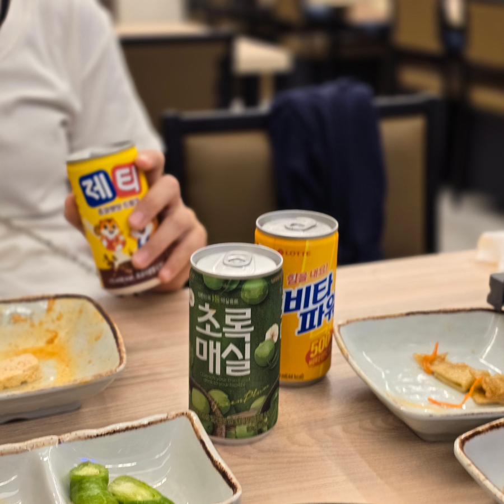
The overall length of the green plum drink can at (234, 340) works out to 4.5 in.
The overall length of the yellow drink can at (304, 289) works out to 4.3 in.
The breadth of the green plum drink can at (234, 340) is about 2.0 in.
